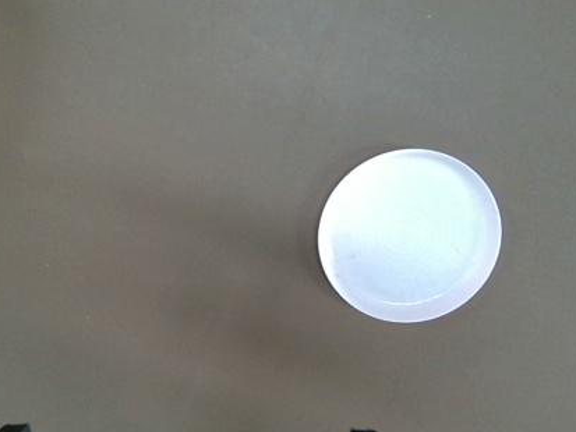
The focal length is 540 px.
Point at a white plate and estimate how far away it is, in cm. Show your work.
Position in the image: (409, 234)
Edge pixels: (345, 299), (474, 171)
Size in the image = √((474 − 345)² + (299 − 171)²) = 182 px
True size ≈ 18.7 cm
Depth = focal length × true size / size in the image = 540 × 18.7 / 182 = 55.5 cm
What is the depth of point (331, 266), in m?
0.586
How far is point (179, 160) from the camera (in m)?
0.591
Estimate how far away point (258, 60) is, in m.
0.556
